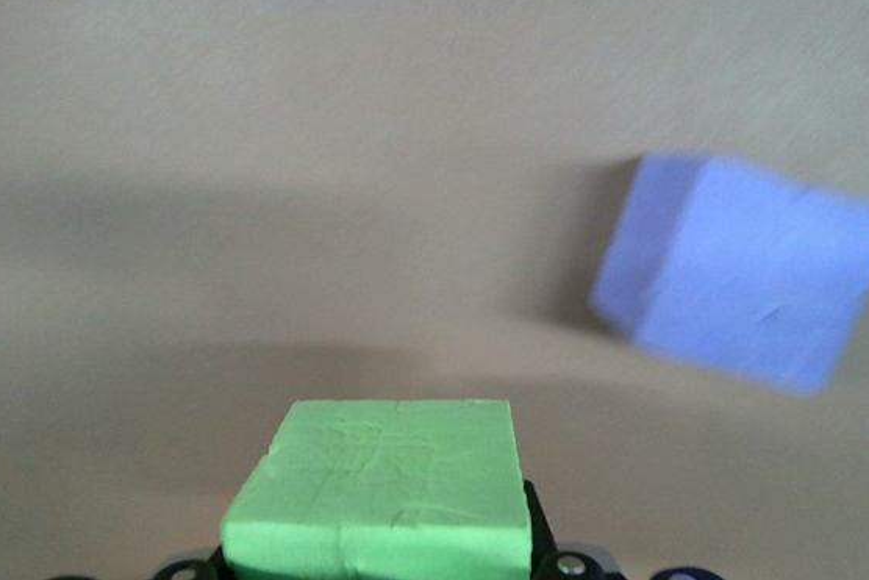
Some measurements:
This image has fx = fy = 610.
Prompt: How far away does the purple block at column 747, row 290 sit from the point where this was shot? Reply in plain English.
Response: Looking through the camera, the purple block at column 747, row 290 is about 17.6 centimeters away.

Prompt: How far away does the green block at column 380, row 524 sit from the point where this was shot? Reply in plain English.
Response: Looking through the camera, the green block at column 380, row 524 is about 10.7 centimeters away.

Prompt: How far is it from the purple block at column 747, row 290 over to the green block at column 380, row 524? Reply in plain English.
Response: Between the purple block at column 747, row 290 and the green block at column 380, row 524, the distance is 12.9 centimeters.

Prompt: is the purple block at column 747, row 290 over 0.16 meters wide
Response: No

